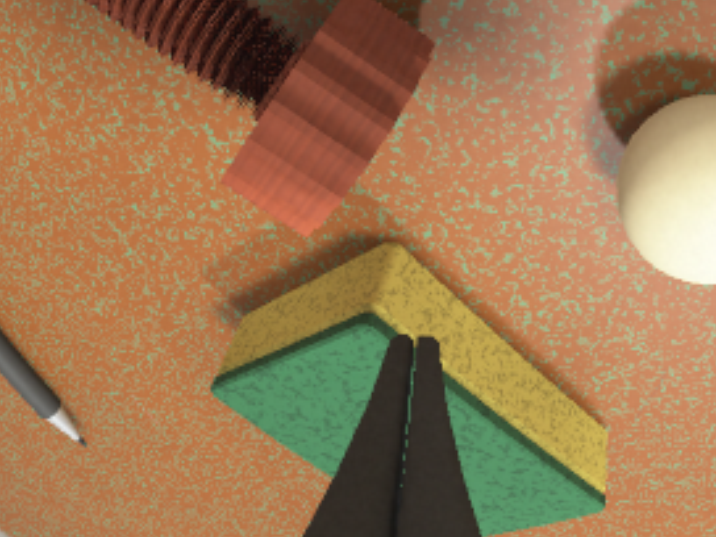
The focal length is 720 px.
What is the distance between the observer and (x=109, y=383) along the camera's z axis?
0.313 metres

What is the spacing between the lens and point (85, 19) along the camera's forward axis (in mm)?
174

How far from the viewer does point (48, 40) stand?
7.19 inches

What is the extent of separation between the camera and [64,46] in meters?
0.182

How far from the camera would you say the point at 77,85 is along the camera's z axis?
0.627 feet

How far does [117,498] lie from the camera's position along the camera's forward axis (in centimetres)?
43.1

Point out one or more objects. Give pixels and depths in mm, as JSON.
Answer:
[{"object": "sponge", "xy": [493, 393], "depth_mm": 200}, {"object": "bolt", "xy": [227, 40], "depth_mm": 131}, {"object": "ball", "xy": [709, 190], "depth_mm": 119}]

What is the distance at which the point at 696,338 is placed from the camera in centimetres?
19.7

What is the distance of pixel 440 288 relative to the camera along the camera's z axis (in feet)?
0.663
